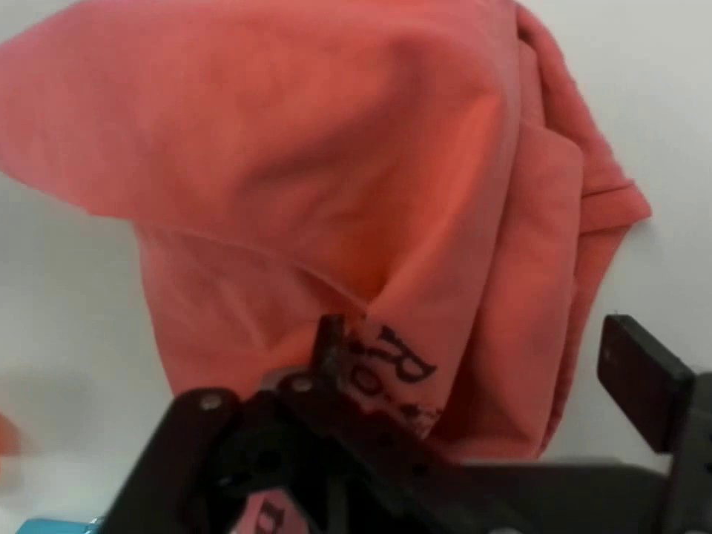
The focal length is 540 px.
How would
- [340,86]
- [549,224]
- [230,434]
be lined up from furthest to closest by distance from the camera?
[549,224] → [340,86] → [230,434]

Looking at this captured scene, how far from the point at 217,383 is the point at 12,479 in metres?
0.221

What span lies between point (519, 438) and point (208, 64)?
0.144m

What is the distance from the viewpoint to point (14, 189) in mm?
243

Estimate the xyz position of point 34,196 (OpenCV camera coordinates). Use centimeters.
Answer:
(-14.2, -3.1, 24.3)

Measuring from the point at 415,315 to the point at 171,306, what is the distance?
0.307 feet

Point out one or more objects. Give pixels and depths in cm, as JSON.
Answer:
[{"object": "sweatshirt", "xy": [225, 147], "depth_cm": 13.8}]

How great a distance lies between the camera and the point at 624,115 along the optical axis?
187mm

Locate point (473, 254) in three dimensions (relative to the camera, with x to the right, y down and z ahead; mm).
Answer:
(30, -3, 140)

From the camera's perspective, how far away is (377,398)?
0.486 ft

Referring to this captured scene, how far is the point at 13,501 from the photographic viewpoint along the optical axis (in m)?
0.333

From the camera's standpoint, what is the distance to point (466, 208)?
135 millimetres

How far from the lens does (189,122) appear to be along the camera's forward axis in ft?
0.456

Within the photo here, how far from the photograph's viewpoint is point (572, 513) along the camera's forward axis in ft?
0.274

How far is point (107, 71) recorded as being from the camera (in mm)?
145

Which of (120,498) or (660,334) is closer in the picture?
(120,498)

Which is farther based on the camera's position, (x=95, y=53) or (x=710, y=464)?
(x=95, y=53)

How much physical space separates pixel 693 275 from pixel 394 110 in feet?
0.480
